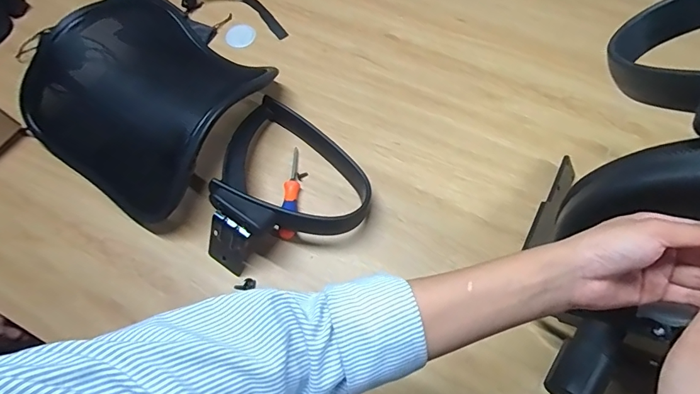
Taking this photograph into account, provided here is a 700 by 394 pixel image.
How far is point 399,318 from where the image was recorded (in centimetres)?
34.7

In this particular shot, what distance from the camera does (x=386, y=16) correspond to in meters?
0.977

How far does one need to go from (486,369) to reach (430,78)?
57.9cm

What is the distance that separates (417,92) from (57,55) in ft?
2.348

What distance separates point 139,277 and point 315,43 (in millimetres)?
613

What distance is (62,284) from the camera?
2.458ft

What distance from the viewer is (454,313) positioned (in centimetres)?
34.5

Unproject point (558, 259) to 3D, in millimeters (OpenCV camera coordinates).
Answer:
(163, 49, 331)

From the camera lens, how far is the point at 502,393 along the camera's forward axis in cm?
65.0

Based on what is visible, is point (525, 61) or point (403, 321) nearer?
point (403, 321)

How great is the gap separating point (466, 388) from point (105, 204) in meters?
0.719

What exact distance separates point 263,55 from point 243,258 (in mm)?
464

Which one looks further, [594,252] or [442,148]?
[442,148]

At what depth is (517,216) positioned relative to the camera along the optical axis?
0.749 metres

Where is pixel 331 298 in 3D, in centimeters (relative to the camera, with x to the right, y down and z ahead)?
(-1.6, 8.5, 35.6)

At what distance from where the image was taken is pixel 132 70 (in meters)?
0.922

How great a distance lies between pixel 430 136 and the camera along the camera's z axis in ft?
2.743

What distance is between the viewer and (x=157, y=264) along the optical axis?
0.784 metres

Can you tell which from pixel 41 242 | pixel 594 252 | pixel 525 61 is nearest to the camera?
pixel 594 252

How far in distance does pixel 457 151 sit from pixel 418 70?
0.718ft

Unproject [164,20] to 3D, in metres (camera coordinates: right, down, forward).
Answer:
(-0.402, -0.383, 0.913)

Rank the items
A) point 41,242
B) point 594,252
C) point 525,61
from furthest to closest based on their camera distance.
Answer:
point 525,61
point 41,242
point 594,252

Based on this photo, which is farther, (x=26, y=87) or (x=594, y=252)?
(x=26, y=87)
